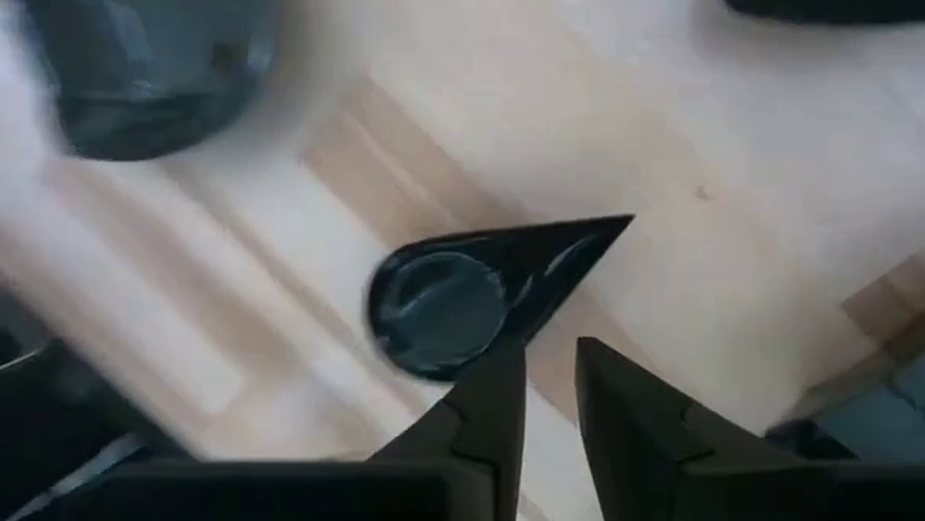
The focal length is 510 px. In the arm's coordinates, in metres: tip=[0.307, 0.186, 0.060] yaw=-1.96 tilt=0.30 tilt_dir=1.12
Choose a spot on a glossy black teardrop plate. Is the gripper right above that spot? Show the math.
Glossy black teardrop plate: pixel (467, 289)
Spot straight below the gripper: (582, 283)
Error right in the image ≈ -0.031 m
Error up in the image ≈ -0.001 m
Image right, in the arm's axes = (cos(yaw), sin(yaw)) = (cos(-1.96), sin(-1.96)) = (-0.379, -0.925)
Image up, in the arm's axes = (-sin(yaw), cos(yaw)) = (0.925, -0.379)
Move = error right · image right + error up · image up = -0.031 · (-0.379, -0.925) + (-0.001) · (0.925, -0.379) = (0.011, 0.029) m
Goal = tip + move = (0.307, 0.186) + (0.011, 0.029) = (0.318, 0.215) m
Distance to move = √(0.011² + 0.029²) = 0.031 m
Lined up (within 0.02 m)? 0.031 ≥ 0.02, so no
